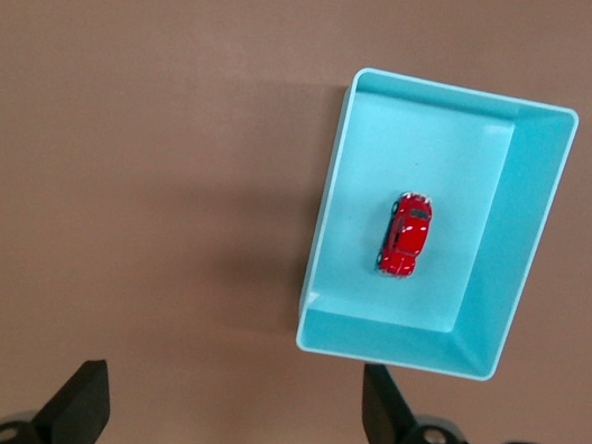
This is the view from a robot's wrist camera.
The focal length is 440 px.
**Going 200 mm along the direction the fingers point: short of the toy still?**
yes

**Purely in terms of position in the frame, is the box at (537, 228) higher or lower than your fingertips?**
higher

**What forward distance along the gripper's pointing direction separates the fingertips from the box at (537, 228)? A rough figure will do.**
306 mm

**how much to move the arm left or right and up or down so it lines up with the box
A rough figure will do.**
307 mm to the right and 12 mm up

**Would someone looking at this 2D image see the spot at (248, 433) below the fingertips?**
yes

